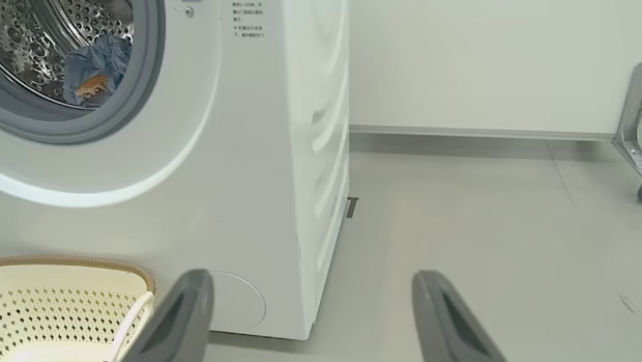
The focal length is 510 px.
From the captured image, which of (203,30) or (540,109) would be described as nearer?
(203,30)

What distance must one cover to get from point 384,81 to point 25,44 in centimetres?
67.7

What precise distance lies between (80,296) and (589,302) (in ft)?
2.35

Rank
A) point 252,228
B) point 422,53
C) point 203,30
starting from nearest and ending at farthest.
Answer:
point 203,30 → point 252,228 → point 422,53

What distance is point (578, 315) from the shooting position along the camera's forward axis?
0.73 meters

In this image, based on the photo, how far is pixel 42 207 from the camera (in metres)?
0.60

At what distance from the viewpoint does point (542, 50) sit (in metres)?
1.03

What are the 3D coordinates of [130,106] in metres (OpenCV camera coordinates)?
(-0.199, -0.077, 0.534)

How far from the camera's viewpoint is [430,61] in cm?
107.1

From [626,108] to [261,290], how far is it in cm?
86.0

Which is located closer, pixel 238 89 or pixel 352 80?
pixel 238 89

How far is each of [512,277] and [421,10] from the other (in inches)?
20.84

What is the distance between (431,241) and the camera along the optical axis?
35.20 inches

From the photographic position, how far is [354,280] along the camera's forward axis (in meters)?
0.80

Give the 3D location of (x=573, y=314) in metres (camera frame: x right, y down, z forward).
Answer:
(0.358, 0.191, 0.731)

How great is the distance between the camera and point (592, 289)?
2.546 feet

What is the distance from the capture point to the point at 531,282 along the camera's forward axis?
79.5 centimetres

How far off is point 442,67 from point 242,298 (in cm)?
67.6

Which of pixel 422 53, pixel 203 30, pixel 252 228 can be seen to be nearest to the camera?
pixel 203 30

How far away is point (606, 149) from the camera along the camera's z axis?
119.4 cm

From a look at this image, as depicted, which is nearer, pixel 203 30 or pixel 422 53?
pixel 203 30

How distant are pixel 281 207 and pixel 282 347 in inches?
9.24

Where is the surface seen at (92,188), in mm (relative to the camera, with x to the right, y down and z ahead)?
(-271, 8, 594)
